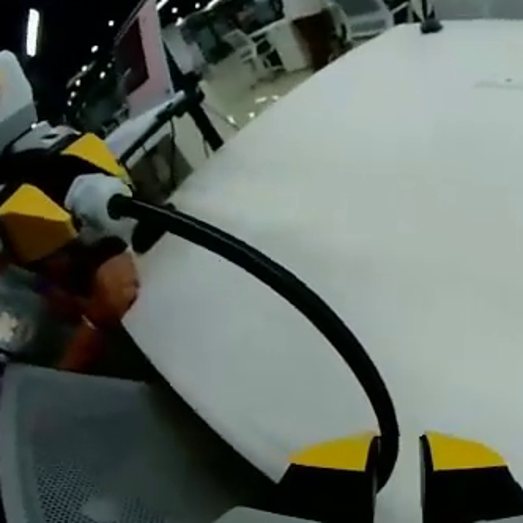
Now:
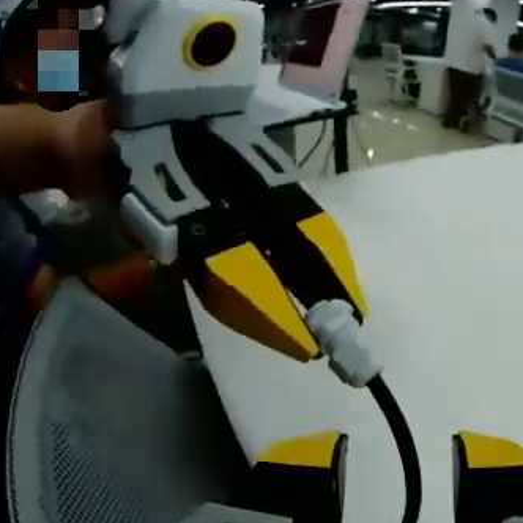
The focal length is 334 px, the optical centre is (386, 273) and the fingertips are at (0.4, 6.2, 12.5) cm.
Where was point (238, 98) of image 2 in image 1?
[25, 119]
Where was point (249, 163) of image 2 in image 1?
[37, 148]
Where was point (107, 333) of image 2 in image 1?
[63, 391]
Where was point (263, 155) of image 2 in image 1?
[47, 136]
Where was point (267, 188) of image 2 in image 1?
[46, 151]
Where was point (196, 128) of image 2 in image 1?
[4, 157]
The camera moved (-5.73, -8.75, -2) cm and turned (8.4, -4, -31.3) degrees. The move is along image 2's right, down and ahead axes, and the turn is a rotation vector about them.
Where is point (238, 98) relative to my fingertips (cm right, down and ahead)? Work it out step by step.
Match in image 1: (25, 119)
Lens distortion: too large to triangulate
Depth ≈ 14.8 cm
Right of the camera ≈ -7.9 cm
Down from the camera ≈ -9.3 cm
From the fingertips = (right, down, depth) − fingertips = (-7.9, -9.3, 14.8) − (0.4, 6.2, 12.5) = (-8.3, -15.5, 2.3) cm
Between the fingers? no
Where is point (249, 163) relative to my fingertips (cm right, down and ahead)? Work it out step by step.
Match in image 1: (37, 148)
Lens distortion: too large to triangulate
Depth ≈ 14.3 cm
Right of the camera ≈ -6.5 cm
Down from the camera ≈ -5.2 cm
From the fingertips = (right, down, depth) − fingertips = (-6.5, -5.2, 14.3) − (0.4, 6.2, 12.5) = (-6.9, -11.4, 1.8) cm
Between the fingers? no
